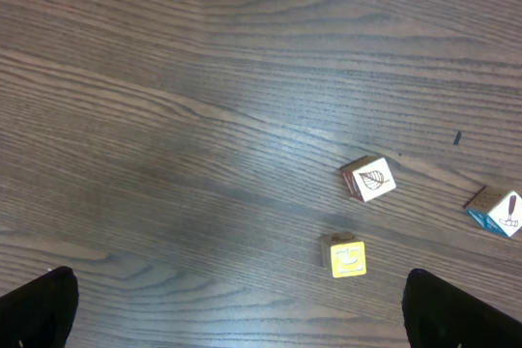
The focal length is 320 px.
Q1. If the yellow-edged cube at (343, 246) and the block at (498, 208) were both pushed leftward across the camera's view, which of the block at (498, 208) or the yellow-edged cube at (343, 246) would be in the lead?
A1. the yellow-edged cube

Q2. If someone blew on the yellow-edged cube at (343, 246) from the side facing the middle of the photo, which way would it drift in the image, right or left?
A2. right

